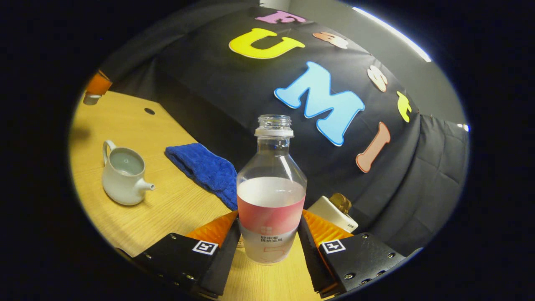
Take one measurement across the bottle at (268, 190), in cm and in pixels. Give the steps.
Real size ≈ 5.2 cm
Opposite edges: (236, 190), (305, 190)
Size in the image = 305 − 236 = 69 px
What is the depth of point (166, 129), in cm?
42.5
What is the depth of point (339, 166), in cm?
52.9
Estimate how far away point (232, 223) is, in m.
0.100
